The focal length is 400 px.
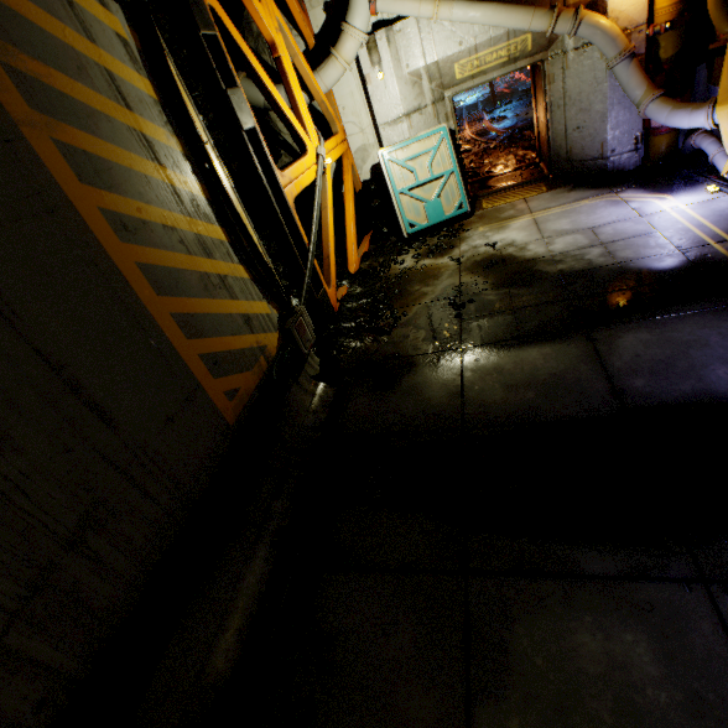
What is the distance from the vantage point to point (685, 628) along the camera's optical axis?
2481 millimetres

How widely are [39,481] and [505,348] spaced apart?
477 cm

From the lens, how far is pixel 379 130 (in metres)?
8.86

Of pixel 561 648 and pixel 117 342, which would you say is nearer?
pixel 561 648

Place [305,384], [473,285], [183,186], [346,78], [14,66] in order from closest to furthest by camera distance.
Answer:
1. [14,66]
2. [183,186]
3. [305,384]
4. [473,285]
5. [346,78]

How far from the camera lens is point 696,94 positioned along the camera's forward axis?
25.9 ft

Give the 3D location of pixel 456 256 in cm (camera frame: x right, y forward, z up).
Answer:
(183, 788, 214)

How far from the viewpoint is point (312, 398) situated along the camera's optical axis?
546cm

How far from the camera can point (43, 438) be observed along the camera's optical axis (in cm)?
241

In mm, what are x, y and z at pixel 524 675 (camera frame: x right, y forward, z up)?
(1000, 2542, -1943)

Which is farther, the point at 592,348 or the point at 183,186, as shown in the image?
the point at 592,348

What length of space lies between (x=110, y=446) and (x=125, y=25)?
3715 millimetres

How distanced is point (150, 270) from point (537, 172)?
33.1 ft

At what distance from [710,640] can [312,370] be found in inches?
183

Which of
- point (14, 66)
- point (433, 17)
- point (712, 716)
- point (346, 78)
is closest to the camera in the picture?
point (712, 716)

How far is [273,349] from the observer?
16.3ft

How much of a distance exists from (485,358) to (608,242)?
10.8 feet

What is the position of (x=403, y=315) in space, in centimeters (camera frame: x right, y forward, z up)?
(65, 671, 84)

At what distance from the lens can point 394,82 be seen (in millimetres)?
8256

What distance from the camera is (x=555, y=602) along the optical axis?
9.16 feet

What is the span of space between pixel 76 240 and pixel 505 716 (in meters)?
4.17

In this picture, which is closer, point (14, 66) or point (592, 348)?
point (14, 66)

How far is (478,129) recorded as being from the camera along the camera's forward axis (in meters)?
17.1
